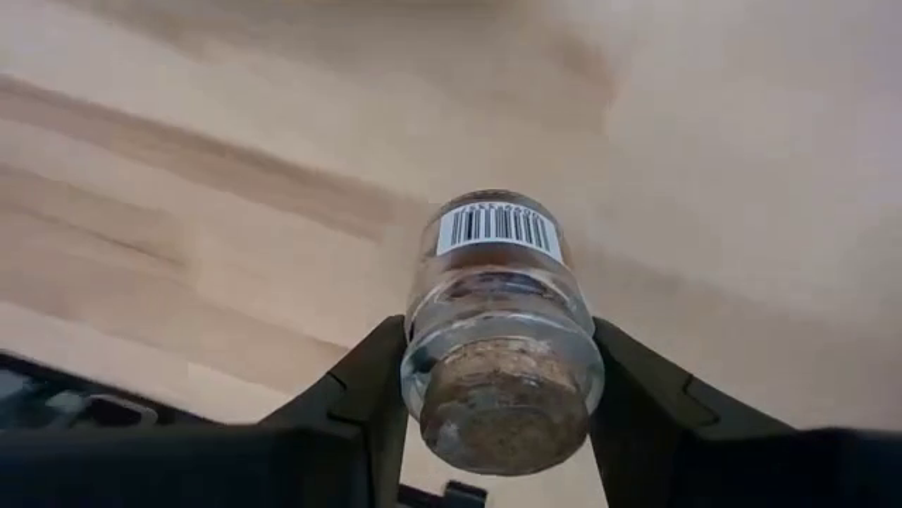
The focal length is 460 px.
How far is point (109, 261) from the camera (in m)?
0.248
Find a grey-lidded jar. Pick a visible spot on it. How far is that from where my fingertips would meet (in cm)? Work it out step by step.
Where the fingertips would meet: pixel (498, 334), depth ~ 10.9 cm
Grey-lidded jar: pixel (502, 367), depth ~ 7.3 cm
Forward = object depth - fingertip depth = 7.3 - 10.9 = -3.6 cm
Right of the fingertips ~ -0.3 cm
Down from the fingertips ~ -0.1 cm
Distance = sqrt(forward**2 + right**2 + down**2) = sqrt((-3.6)**2 + (-0.3)**2 + (-0.1)**2) = 3.6 cm
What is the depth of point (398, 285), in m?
0.223
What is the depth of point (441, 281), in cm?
8.9
